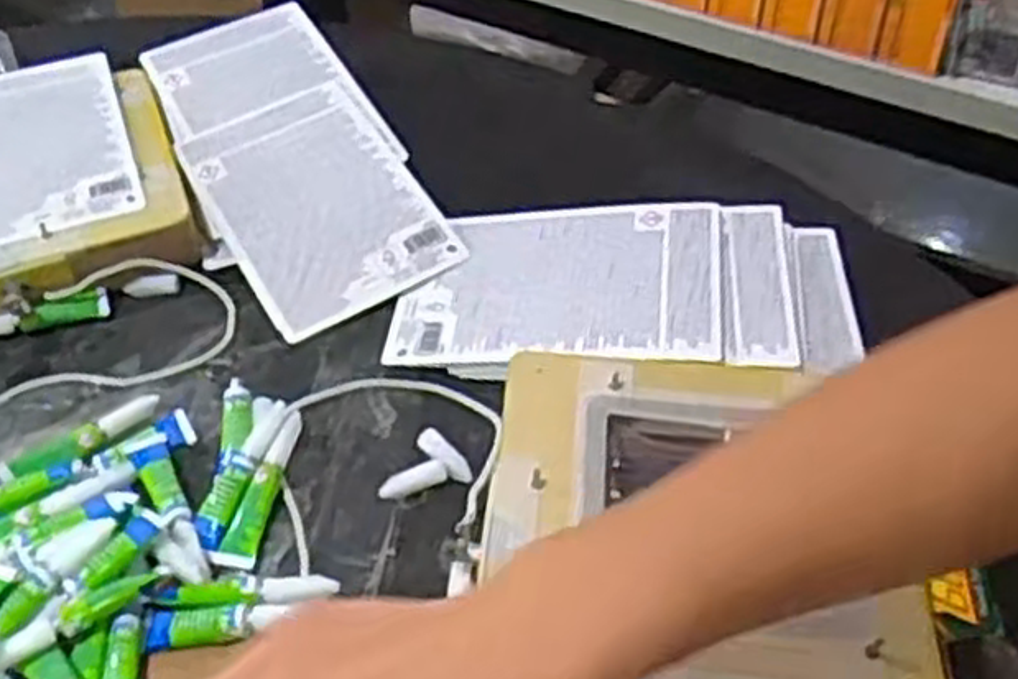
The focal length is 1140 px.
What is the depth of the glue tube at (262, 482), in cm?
53.7
